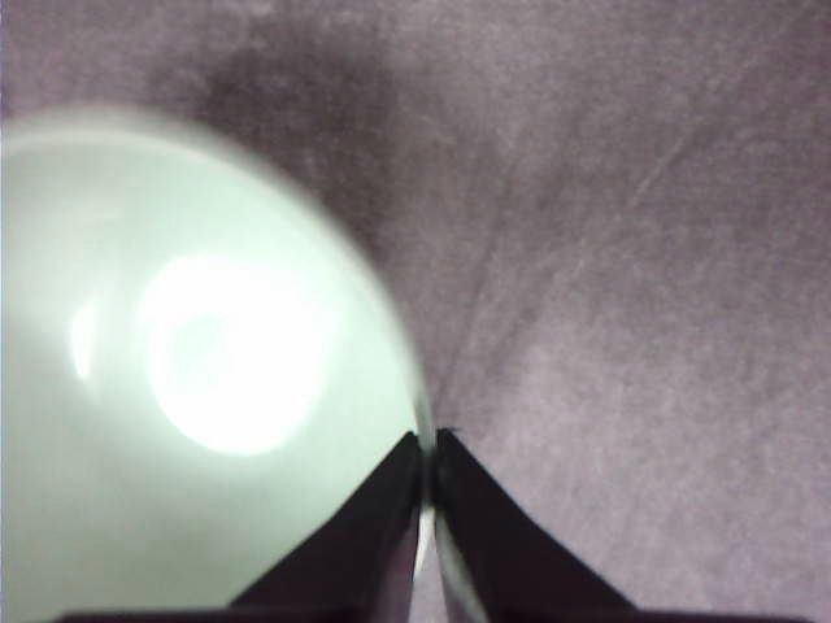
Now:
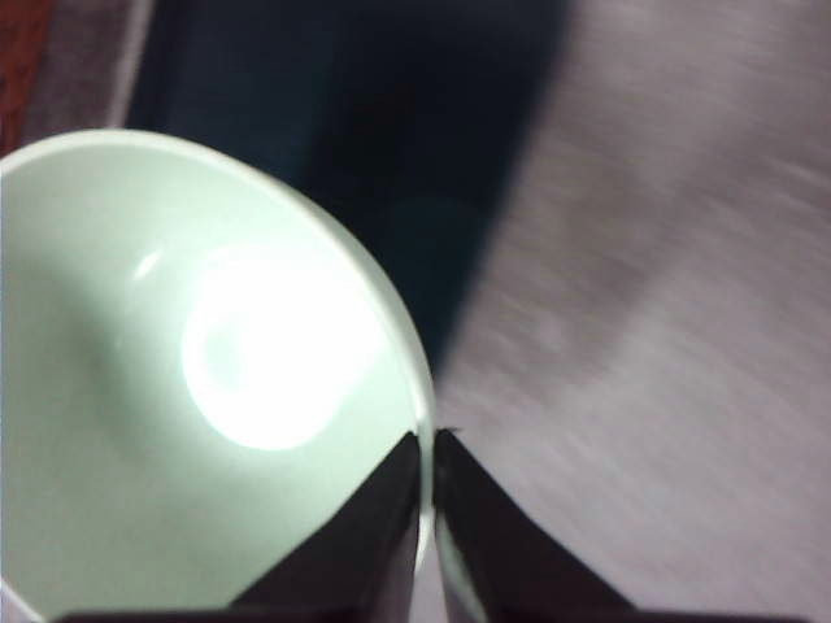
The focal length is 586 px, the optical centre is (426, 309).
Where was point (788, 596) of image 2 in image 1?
hidden
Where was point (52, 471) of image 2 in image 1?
out of view
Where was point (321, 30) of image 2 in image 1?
out of view
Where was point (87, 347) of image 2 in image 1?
out of view
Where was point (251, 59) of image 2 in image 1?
out of view
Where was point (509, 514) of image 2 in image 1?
on the gripper
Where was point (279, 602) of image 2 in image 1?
on the gripper
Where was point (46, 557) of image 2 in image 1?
out of view
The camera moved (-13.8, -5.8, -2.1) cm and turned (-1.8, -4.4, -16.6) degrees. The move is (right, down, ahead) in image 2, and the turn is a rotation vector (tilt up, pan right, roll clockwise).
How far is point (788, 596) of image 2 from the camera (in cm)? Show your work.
Same point in image 1: hidden, so can't triangulate
Depth ≈ 20.5 cm
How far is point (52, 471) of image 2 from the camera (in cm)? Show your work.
Same point in image 1: out of view, so can't triangulate
Depth ≈ 15.9 cm
